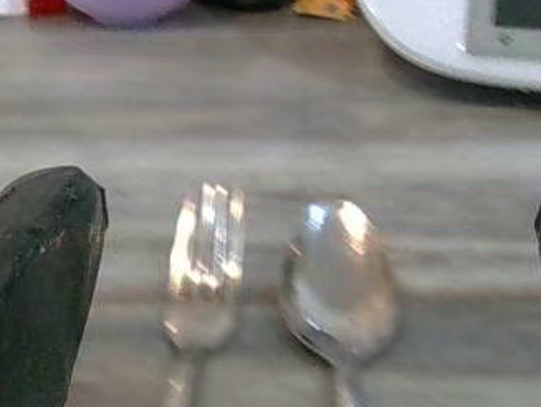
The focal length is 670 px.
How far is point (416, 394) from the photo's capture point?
0.214 metres

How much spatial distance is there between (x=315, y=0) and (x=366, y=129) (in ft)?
0.818

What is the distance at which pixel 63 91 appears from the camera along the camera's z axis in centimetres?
42.2

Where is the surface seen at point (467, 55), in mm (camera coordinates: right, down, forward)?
(118, -89, 403)

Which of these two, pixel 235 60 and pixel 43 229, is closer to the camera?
pixel 43 229

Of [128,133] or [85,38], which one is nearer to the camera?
[128,133]

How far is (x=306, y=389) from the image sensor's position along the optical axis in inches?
8.41

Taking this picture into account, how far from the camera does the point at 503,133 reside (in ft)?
1.266

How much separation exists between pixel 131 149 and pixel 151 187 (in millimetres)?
44

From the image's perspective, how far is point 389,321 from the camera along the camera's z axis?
0.766 feet

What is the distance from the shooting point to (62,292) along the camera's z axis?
83 mm

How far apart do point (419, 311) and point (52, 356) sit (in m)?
0.188

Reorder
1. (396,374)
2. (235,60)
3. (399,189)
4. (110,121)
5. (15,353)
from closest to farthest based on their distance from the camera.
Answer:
(15,353), (396,374), (399,189), (110,121), (235,60)

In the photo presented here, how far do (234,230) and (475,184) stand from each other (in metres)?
0.126

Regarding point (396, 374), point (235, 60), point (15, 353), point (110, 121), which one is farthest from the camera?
point (235, 60)

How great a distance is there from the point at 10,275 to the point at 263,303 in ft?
0.596

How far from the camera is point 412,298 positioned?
25.5cm

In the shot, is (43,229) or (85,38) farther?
(85,38)

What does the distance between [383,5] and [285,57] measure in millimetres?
96

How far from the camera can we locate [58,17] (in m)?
0.564

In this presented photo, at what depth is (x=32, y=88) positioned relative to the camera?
0.423 m

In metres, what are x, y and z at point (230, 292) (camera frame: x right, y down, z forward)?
(-0.015, 0.032, 0.251)

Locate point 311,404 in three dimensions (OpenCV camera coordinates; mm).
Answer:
(13, 61, 209)
